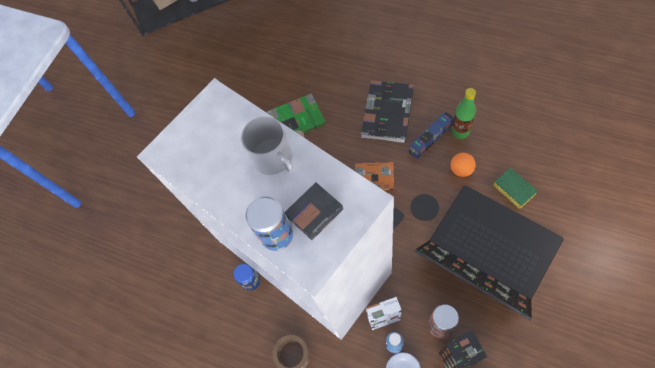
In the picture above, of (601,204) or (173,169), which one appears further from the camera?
(601,204)

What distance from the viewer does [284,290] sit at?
1.561 metres

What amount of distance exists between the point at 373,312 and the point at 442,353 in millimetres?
223

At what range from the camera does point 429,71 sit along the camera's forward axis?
1.842 meters

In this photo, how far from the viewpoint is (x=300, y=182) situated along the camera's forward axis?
41.30 inches

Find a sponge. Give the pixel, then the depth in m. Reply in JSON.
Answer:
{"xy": [515, 188], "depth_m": 1.597}

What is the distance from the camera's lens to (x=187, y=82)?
1.935m

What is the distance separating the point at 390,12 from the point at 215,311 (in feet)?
4.138

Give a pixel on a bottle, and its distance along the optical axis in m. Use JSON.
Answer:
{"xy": [394, 342], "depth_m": 1.351}

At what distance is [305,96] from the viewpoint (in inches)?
72.35

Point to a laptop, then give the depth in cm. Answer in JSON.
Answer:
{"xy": [493, 249], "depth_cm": 154.5}

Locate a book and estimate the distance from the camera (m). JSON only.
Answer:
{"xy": [387, 112], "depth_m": 1.762}

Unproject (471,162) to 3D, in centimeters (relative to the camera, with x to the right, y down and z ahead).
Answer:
(45.1, -6.7, 161.1)

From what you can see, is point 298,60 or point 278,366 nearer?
point 278,366

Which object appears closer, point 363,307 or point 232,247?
point 363,307

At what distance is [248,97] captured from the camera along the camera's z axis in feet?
6.163

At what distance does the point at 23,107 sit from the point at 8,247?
22.20 inches

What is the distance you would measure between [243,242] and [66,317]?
0.715 metres

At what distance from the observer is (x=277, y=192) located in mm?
1046

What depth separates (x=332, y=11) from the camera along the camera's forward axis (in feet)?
6.568

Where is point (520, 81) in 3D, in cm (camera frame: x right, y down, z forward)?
(66.7, -35.6, 178.6)
